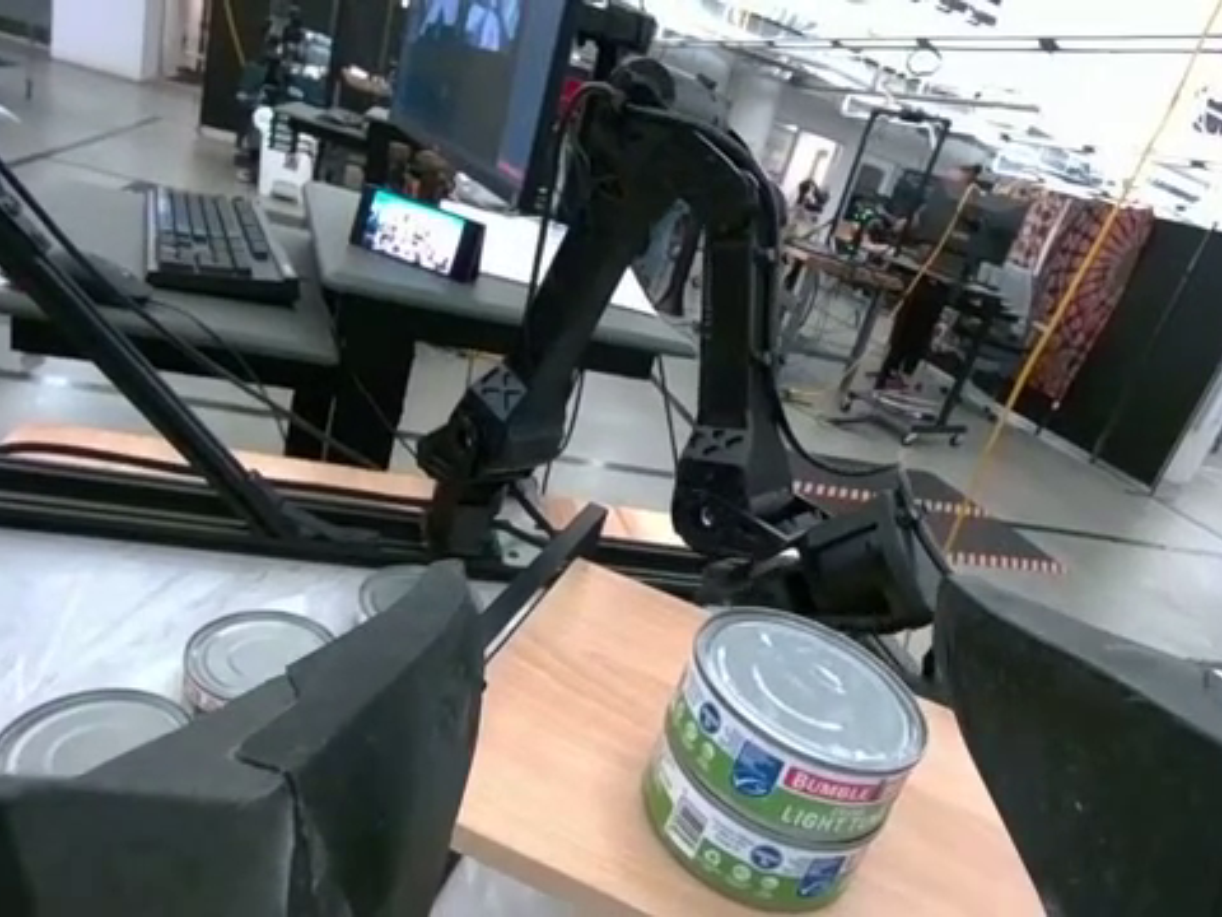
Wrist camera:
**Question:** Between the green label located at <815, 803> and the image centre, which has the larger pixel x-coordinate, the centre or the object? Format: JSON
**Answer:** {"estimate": "the object"}

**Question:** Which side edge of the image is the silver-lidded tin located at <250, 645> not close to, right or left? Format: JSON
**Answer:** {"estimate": "right"}

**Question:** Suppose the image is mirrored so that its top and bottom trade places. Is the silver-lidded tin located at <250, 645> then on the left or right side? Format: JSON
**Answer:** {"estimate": "left"}

